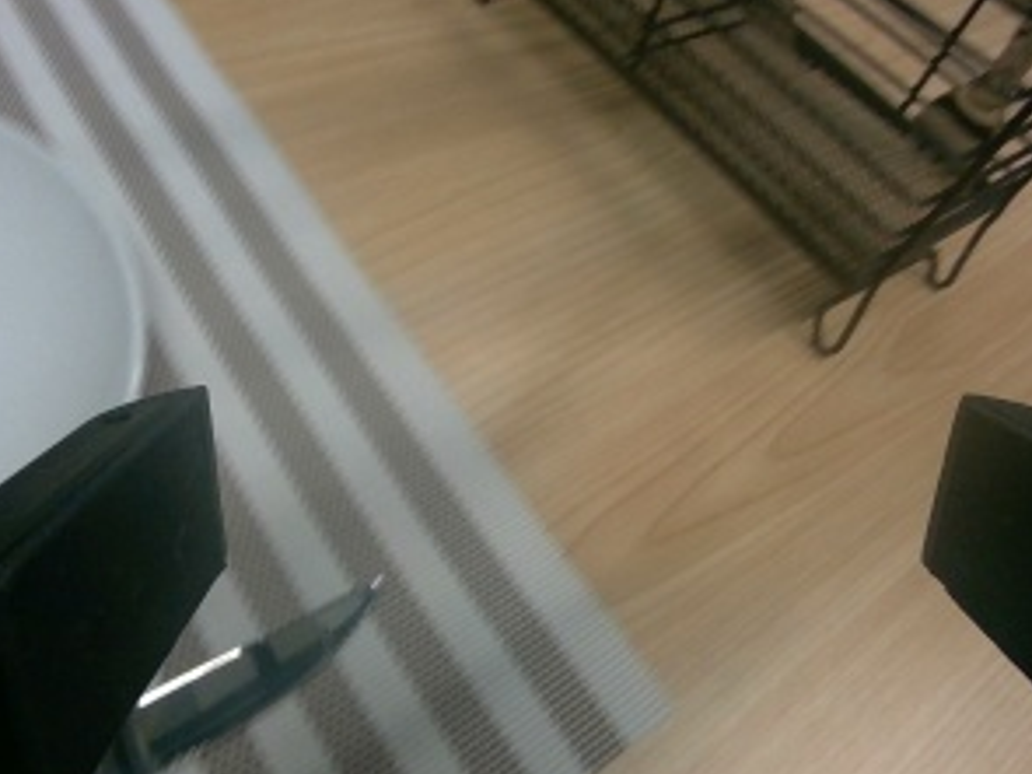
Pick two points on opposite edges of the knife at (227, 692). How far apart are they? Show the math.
True size ≈ 1.4 cm
Edges: (211, 663), (244, 720)
Size in pixels = √((244 - 211)² + (720 - 663)²) = 66 px
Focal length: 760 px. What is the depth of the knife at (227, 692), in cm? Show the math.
Distance = focal length · true size / size in pixels = 760 · 1.4 / 66 = 16.1 cm
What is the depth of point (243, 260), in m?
0.224
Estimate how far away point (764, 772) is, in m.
0.173
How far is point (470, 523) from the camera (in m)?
0.193
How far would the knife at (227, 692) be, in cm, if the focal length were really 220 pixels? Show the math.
Distance = focal length · true size / size in pixels = 220 · 1.4 / 66 = 4.7 cm
